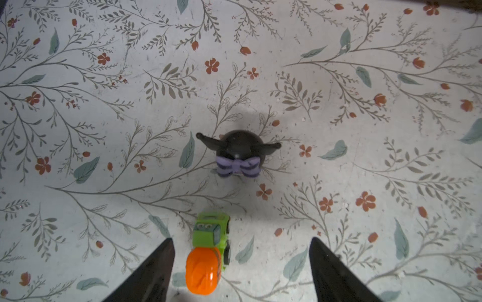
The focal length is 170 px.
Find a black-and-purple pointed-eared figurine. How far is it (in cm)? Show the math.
Location: (241, 150)
Edge pixels: (238, 130), (238, 173)
Size in pixels = 173 − 130 = 43 px
Actual size ≈ 2.9 cm
Depth = focal length × actual size ÷ size in pixels = 170 × 2.9 ÷ 43 = 11.5 cm
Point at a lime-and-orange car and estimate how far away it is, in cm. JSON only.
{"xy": [208, 260], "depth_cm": 12.7}
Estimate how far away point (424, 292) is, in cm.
14.3
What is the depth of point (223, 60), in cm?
18.4
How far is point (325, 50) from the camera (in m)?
0.18
